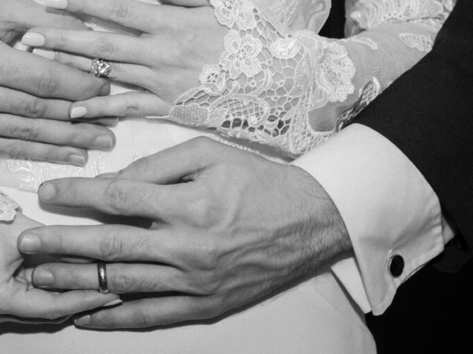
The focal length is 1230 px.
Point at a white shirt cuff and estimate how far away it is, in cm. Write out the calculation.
Location: (377, 212)
Edge pixels: (351, 125), (393, 298)
Size in pixels = √((393 − 351)² + (298 − 125)²) = 178 px
Actual size ≈ 10.5 cm
Distance = focal length × actual size ÷ size in pixels = 1230 × 10.5 ÷ 178 = 72.6 cm
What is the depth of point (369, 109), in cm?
75.2
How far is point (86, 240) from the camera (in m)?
0.686
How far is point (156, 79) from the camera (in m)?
0.730
